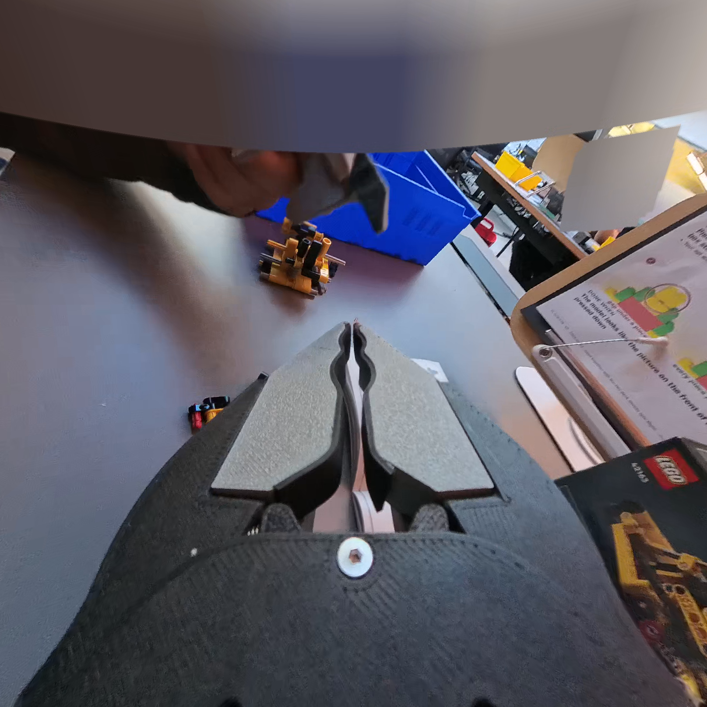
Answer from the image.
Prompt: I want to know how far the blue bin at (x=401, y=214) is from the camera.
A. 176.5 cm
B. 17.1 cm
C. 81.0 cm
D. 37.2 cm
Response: D

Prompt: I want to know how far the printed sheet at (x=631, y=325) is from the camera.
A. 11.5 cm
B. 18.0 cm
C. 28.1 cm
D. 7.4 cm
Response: C

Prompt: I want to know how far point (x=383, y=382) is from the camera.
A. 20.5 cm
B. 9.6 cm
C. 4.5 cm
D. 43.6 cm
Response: B

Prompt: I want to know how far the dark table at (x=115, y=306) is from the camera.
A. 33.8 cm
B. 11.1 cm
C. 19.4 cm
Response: C

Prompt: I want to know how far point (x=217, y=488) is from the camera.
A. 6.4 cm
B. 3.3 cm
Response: A

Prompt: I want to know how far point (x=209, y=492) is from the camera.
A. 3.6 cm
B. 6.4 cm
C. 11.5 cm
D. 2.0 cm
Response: B

